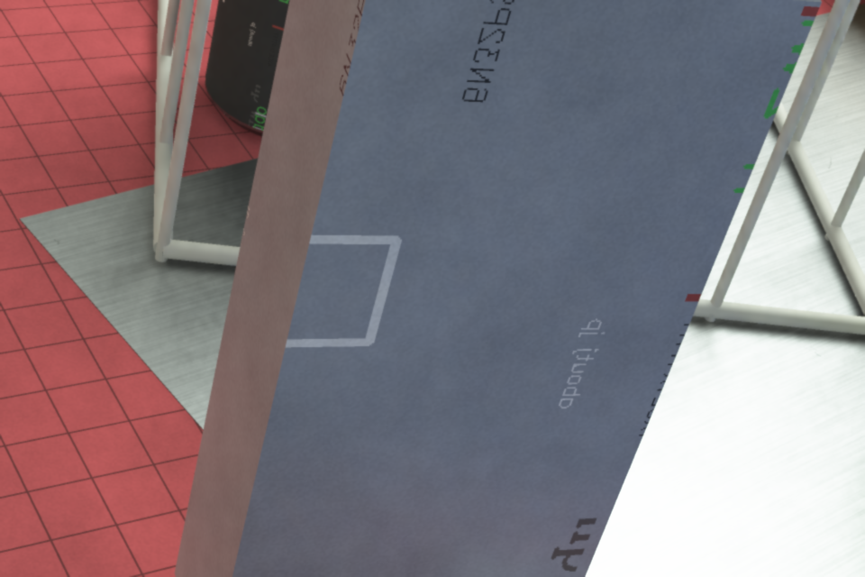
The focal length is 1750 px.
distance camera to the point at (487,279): 12.6 in
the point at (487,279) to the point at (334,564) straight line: 3.0 in
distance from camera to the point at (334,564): 14.2 in
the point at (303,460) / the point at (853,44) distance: 17.0 in
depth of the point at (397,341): 12.7 in
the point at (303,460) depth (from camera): 13.3 in
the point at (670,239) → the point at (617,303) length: 0.7 in
